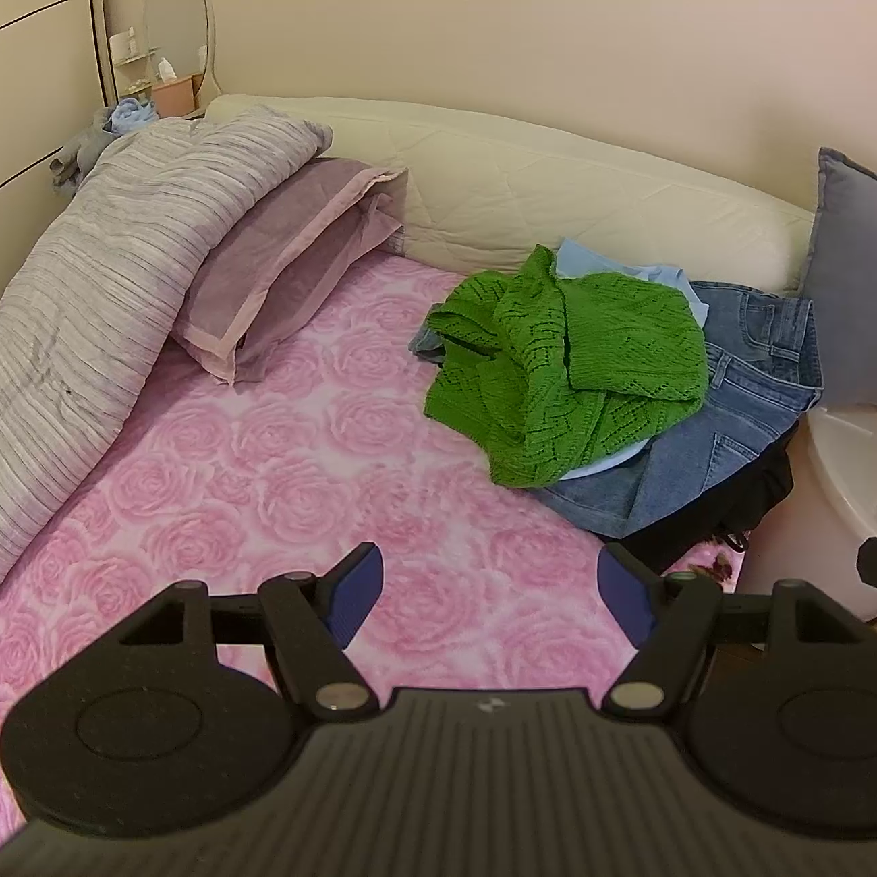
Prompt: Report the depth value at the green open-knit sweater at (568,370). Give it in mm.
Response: About 554mm

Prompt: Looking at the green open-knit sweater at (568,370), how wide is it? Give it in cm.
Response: About 36.8cm

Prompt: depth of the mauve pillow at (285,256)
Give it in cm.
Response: About 68.4cm

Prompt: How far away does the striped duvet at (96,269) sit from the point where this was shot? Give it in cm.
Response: About 58.3cm

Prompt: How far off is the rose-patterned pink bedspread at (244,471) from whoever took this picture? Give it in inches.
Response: About 23.7in

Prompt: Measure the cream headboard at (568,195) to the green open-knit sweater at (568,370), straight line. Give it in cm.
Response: About 34.8cm

